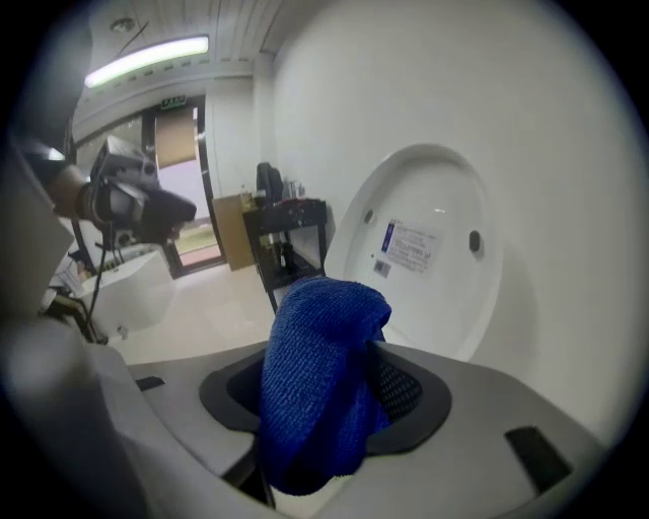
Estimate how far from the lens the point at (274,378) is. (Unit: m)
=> 0.056
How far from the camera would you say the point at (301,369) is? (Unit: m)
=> 0.059
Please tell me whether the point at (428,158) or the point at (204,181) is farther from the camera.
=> point at (204,181)
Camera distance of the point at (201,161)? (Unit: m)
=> 1.592
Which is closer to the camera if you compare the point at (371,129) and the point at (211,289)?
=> point at (371,129)
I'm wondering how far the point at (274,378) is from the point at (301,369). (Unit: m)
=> 0.013
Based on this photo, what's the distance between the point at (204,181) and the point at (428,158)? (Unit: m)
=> 2.550
